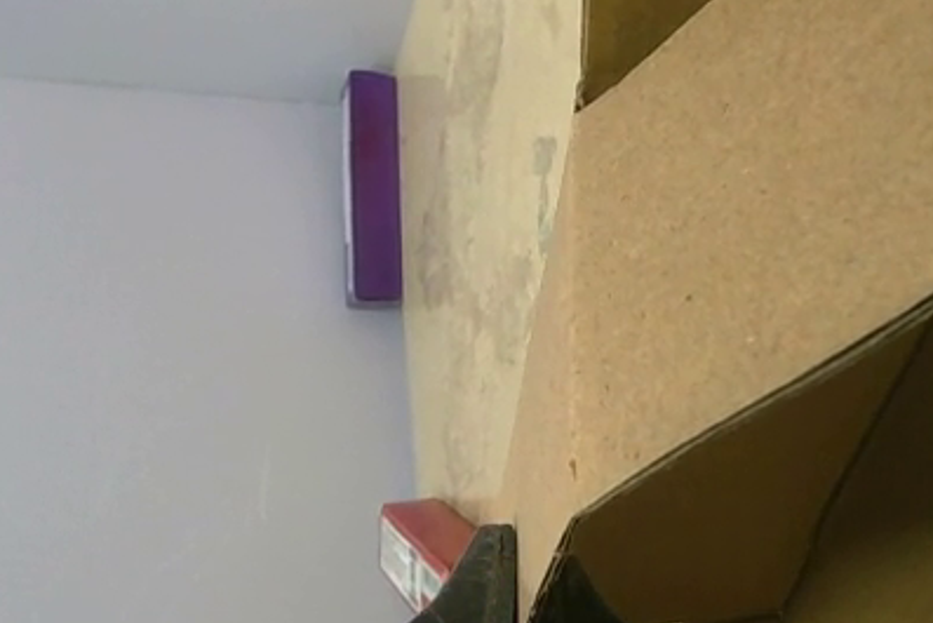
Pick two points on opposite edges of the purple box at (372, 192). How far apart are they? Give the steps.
Physical size ≈ 18.9 cm
Opposite edges: (370, 71), (374, 304)
Apparent size = √((374 - 370)² + (304 - 71)²) = 233 px
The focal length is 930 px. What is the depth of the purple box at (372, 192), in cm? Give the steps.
Distance from the camera = focal length · physical size / apparent size = 930 · 18.9 / 233 = 75.4 cm
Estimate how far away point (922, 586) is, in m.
0.198
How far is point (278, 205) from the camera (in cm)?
78.8
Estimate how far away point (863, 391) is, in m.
0.201
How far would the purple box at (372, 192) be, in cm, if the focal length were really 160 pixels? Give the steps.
Distance from the camera = focal length · physical size / apparent size = 160 · 18.9 / 233 = 13.0 cm
